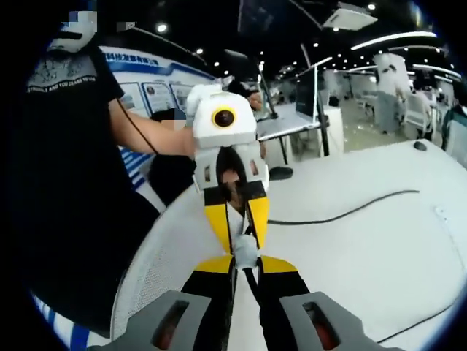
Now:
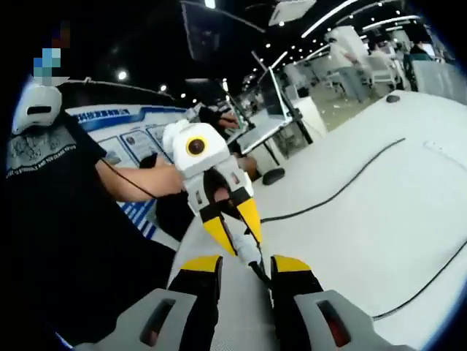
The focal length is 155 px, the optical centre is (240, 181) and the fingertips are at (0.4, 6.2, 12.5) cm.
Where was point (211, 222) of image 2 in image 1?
[215, 208]
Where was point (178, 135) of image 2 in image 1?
[208, 99]
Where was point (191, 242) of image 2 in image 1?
[179, 212]
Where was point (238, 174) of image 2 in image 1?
[258, 164]
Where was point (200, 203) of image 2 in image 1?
[207, 181]
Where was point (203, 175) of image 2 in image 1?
[219, 151]
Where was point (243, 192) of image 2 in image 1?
[259, 187]
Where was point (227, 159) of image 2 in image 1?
[250, 143]
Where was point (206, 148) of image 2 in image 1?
[234, 123]
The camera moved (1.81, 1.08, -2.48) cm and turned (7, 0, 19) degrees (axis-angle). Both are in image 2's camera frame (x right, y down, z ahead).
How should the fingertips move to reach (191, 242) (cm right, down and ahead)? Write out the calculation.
In image 1: (179, 212)
Lens distortion: too large to triangulate
Depth by eye ≈ 31.4 cm
Right of the camera ≈ -10.9 cm
Down from the camera ≈ 13.5 cm
Offset = (right, down, depth) − fingertips = (-10.9, 13.5, 31.4) − (0.4, 6.2, 12.5) = (-11.3, 7.3, 18.9) cm
If I closed now, would that point be between the fingertips? no
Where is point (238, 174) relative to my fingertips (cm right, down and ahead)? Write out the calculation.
In image 1: (258, 164)
Lens distortion: small
Corrected for the turn = (258, 164) rotated by (-7, 0, -19) degrees = (254, 178)
Disparity in x = 254 − 238 = 16 px
Pixels from centre = 254 − 240 = 14 px
Depth = (focal length × move right − pixels from centre × move ahead) ÷ disparity = (155 × 1.81 − 14 × (-2.48)) ÷ 16 = (280.55 − (-34.72)) ÷ 16 = 315.27 ÷ 16 = 19.7 cm
Right of the camera = (x − centre x) × depth ÷ focal length = (238 − 240) × 19.7 ÷ 155 = -0.3 cm
Down from the camera = (y − centre y) × depth ÷ focal length = (174 − 181) × 19.7 ÷ 155 = -0.9 cm
Offset = (right, down, depth) − fingertips = (-0.3, -0.9, 19.7) − (0.4, 6.2, 12.5) = (-0.7, -7.1, 7.2) cm
If I closed now, would that point be between the fingertips? no
